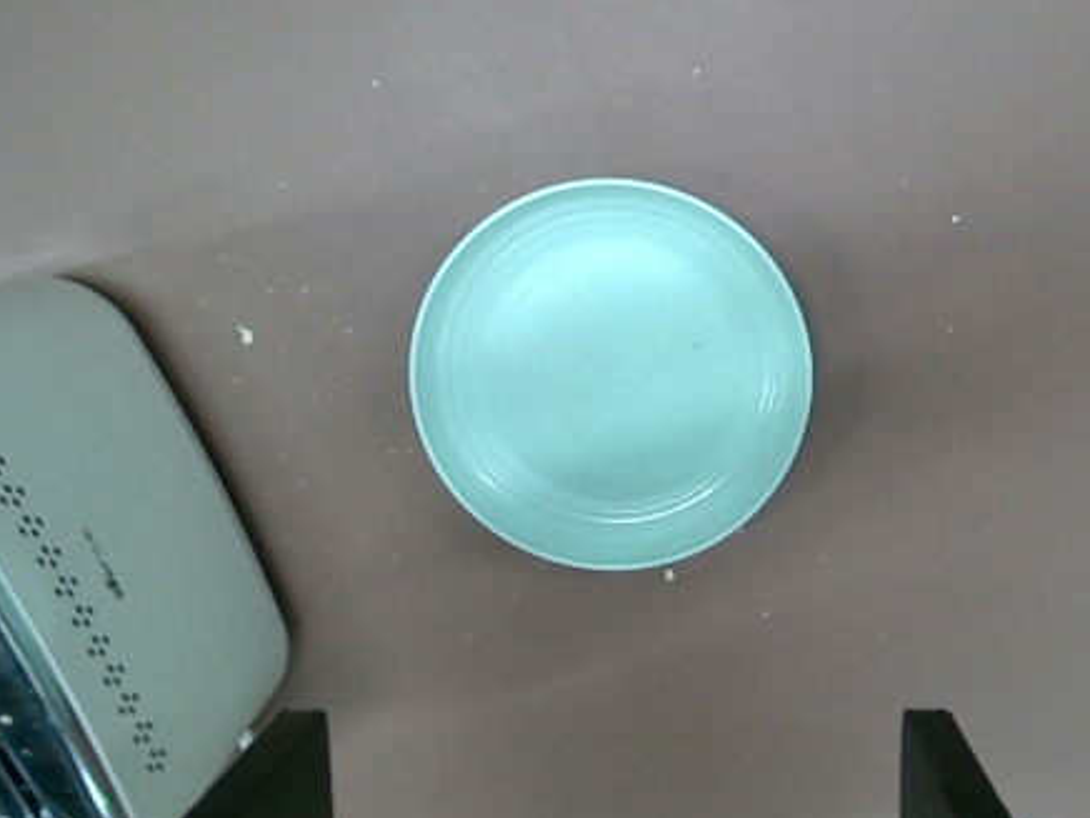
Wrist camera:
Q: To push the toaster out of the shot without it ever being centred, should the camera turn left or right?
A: right
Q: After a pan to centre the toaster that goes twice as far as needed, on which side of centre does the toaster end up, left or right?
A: right
